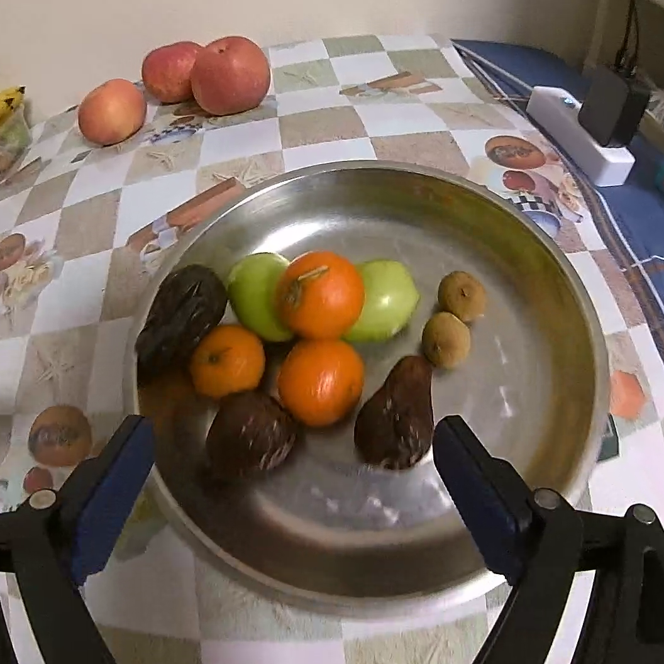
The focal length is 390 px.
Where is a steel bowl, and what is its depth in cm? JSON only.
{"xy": [326, 534], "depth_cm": 15.3}
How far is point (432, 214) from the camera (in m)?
0.22
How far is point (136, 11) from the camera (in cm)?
33.6
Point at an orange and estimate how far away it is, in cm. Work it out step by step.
Pixel: (322, 372)
Edge pixels: (320, 339), (320, 426)
Size in the image = 426 - 339 = 87 px
Actual size: about 3.7 cm
Distance = focal length * actual size / size in the image = 390 * 3.7 / 87 = 16.6 cm
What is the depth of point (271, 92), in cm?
34.8
